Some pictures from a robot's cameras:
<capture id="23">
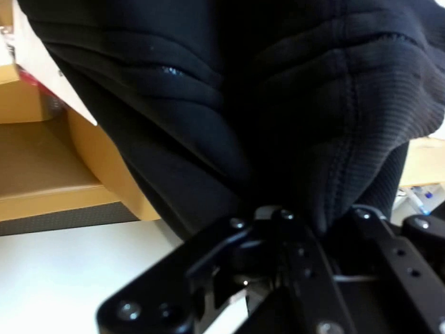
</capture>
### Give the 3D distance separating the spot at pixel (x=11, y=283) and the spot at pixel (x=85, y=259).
1.2 ft.

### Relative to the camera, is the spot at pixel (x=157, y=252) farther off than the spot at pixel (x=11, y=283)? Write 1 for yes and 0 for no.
1

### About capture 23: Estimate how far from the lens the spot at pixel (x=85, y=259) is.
7.0 ft.

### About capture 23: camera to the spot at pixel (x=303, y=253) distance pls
0.3 ft.

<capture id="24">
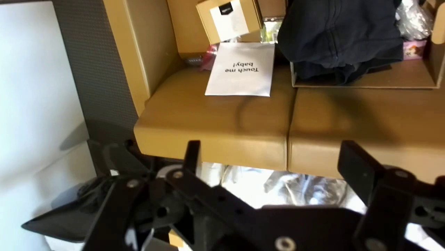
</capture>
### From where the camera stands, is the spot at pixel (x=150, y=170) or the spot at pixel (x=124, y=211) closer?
The spot at pixel (x=124, y=211).

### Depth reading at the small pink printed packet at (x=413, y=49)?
2.7 ft.

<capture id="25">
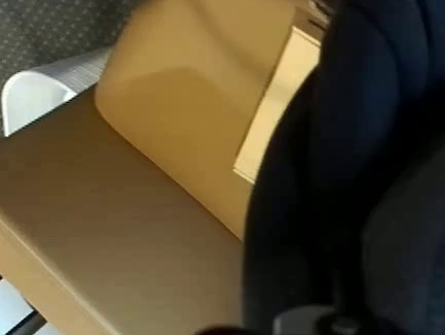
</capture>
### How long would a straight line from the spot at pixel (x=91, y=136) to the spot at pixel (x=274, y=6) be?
1.2 ft.

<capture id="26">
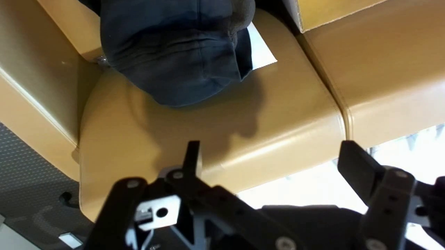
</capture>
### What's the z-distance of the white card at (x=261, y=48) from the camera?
1.8 ft.

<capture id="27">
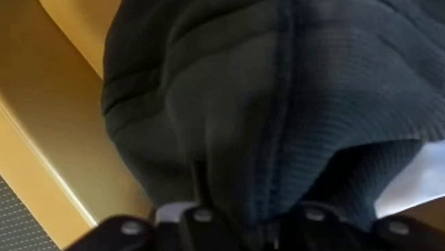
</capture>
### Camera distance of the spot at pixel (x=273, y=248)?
0.5 ft.

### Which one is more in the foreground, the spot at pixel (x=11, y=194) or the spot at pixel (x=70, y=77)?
The spot at pixel (x=70, y=77).

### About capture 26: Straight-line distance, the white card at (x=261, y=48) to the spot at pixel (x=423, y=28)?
1.0 ft.

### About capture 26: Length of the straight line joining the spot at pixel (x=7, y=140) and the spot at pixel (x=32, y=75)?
3.4 ft.

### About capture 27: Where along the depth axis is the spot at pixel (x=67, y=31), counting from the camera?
3.1 ft.

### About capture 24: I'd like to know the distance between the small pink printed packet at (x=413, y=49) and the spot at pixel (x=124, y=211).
3.3 ft.

